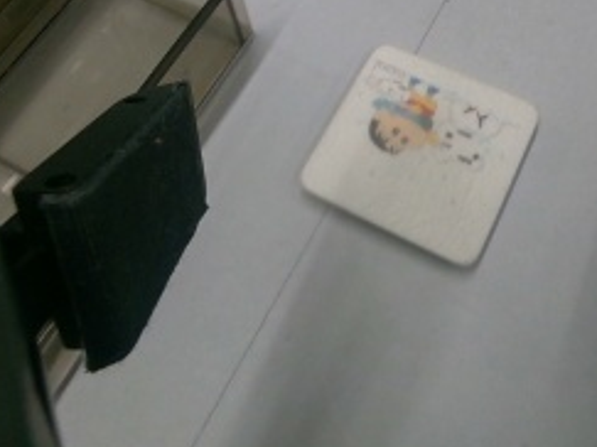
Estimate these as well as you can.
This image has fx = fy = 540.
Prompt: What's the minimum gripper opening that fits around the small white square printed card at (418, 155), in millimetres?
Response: ~57 mm

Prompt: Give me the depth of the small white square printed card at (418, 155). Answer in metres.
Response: ~0.160 m

